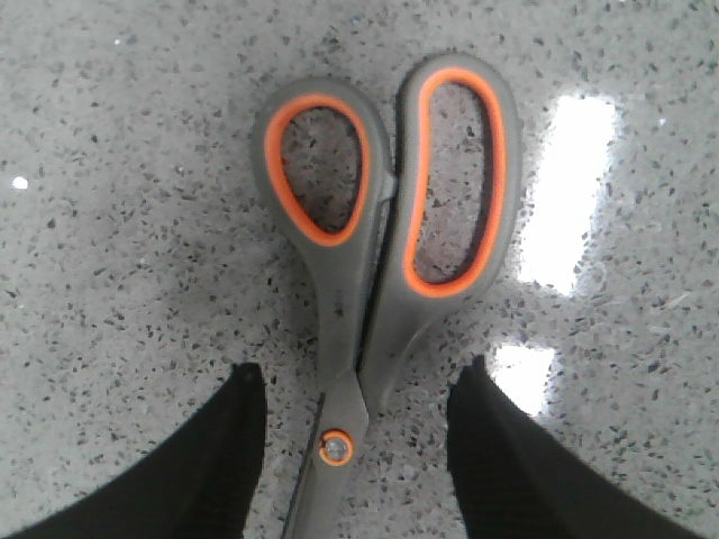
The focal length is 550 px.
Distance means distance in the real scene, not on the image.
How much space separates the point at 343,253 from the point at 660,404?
0.340 ft

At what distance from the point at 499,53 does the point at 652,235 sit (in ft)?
0.223

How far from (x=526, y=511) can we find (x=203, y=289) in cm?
12.9

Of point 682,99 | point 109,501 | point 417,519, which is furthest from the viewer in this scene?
point 417,519

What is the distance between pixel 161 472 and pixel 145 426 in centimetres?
12.4

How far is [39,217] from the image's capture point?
18.2cm

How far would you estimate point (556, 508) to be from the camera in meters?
0.068

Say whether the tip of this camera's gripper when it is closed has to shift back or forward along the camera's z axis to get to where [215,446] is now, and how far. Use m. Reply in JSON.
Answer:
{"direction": "back", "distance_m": 0.036}

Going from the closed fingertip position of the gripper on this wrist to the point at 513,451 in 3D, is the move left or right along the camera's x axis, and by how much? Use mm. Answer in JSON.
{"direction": "right", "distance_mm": 23}

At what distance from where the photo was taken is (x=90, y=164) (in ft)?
0.583

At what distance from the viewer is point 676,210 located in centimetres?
15.9

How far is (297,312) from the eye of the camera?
175 mm

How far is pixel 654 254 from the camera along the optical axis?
16.1cm

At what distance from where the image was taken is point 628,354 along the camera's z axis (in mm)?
164

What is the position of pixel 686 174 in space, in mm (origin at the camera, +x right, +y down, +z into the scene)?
(92, -20, 157)

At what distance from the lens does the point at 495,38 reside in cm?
16.0

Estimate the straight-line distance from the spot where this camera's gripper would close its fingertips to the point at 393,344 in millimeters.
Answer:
47

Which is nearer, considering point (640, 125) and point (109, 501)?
point (109, 501)

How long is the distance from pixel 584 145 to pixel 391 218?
59 mm

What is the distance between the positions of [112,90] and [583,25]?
5.57 inches

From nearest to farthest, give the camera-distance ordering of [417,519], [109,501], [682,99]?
[109,501]
[682,99]
[417,519]

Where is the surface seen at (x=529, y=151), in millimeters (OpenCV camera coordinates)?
(49, -28, 162)

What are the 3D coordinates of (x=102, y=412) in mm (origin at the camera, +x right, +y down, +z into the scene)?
(-86, 55, 187)

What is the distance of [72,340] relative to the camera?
185mm

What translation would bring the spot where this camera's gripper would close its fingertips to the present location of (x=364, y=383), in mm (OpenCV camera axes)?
(2, 8, 49)

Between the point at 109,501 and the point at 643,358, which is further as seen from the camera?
the point at 643,358
